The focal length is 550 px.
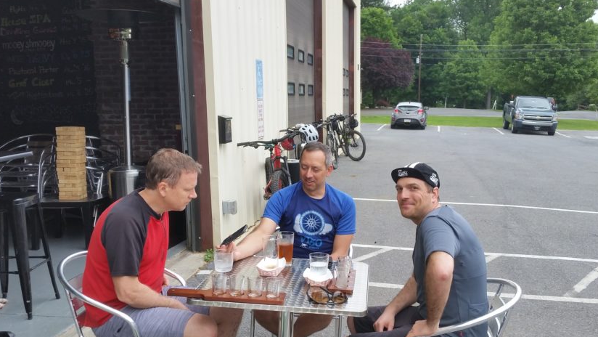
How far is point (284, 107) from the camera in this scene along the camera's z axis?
896 cm

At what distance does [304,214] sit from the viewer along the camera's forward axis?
3.45 metres

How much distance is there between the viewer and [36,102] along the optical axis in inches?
313

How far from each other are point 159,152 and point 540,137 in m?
22.3

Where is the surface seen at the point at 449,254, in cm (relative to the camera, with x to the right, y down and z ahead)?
(64, 37, 230)

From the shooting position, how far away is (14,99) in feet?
26.2

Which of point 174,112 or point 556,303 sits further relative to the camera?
point 174,112

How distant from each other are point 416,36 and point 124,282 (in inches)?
2720

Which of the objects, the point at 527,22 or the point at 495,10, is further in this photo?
the point at 495,10

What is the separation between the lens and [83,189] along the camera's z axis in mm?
5810

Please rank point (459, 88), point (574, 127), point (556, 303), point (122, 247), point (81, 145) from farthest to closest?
point (459, 88)
point (574, 127)
point (81, 145)
point (556, 303)
point (122, 247)

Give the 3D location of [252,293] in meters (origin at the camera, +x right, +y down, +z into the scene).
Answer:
(-0.20, 0.55, 2.43)

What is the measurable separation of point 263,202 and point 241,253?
4.62m

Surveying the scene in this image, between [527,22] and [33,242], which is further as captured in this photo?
[527,22]

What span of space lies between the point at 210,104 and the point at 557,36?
37058 mm

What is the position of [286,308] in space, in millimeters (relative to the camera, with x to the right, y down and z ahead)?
(-54, 601, 2343)

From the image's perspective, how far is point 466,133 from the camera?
2436 centimetres

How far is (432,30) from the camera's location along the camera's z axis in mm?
69856

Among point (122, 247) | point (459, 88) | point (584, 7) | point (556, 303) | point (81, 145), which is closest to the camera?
point (122, 247)

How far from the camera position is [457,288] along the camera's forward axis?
2.44 metres

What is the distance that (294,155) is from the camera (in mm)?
10007

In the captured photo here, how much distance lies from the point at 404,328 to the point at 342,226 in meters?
1.00

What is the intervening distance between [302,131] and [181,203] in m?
5.57
